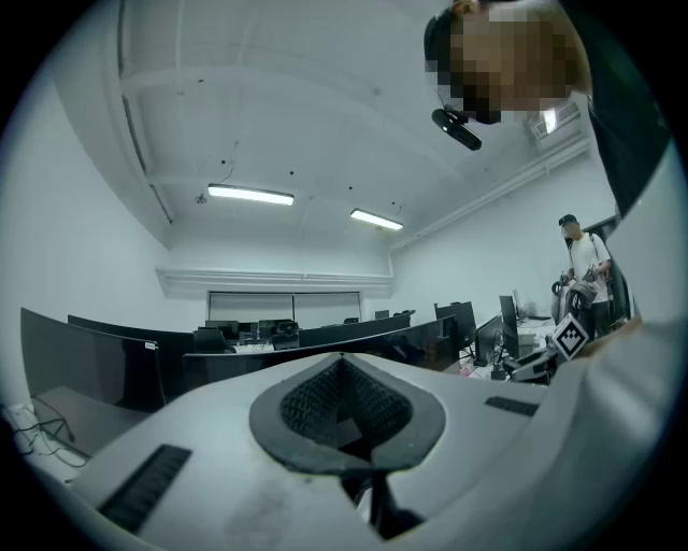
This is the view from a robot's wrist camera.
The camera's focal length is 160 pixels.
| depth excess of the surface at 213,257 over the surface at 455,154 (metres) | 0.69 |
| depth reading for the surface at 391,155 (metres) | 2.20 |
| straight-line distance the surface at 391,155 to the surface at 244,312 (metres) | 4.10 |
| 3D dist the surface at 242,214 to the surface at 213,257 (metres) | 1.06 |
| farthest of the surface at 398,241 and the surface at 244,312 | surface at 398,241 |
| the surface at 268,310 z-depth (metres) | 3.38 |
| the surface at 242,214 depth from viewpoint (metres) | 2.94 |
